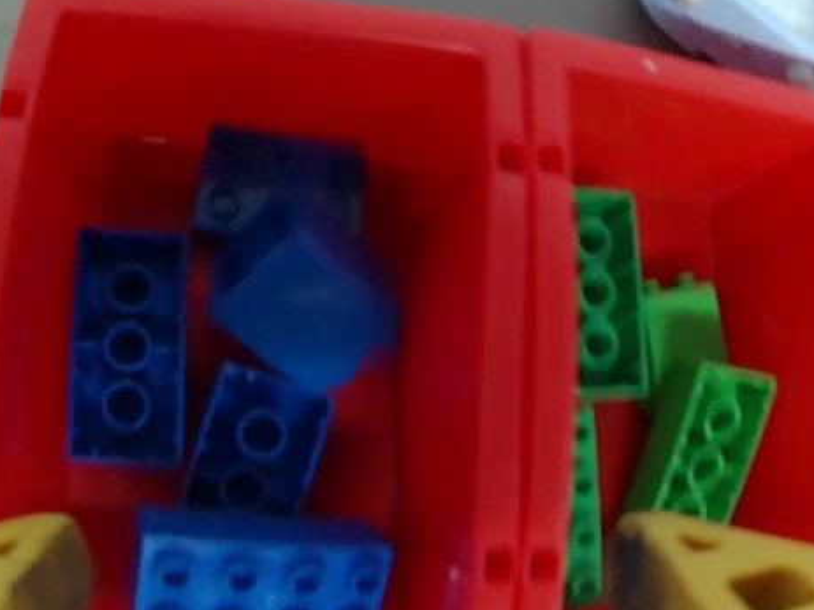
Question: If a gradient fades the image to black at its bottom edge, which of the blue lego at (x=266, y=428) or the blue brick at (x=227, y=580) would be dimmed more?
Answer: the blue brick

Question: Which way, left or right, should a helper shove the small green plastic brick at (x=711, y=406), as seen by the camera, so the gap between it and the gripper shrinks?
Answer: left

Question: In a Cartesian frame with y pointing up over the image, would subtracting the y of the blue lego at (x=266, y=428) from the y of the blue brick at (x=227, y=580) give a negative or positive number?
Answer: negative

